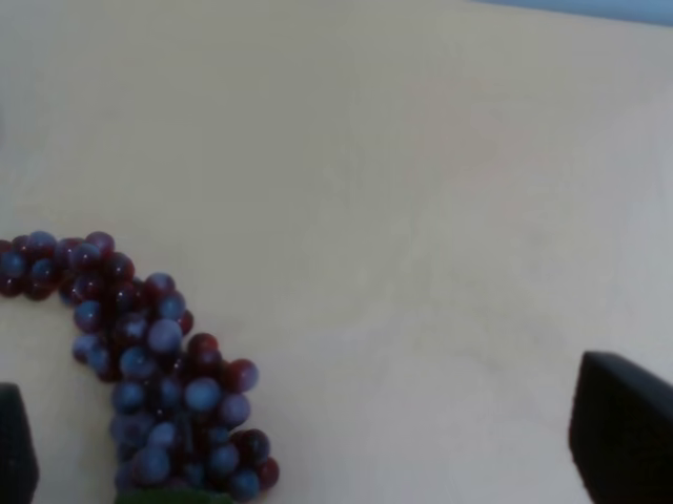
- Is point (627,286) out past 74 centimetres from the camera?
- Nope.
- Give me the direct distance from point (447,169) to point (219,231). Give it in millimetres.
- ~178 millimetres.
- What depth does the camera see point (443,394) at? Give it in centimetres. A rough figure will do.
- ~39 centimetres.
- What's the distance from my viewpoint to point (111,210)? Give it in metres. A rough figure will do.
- ~0.47 metres.
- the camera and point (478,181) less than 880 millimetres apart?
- Yep.
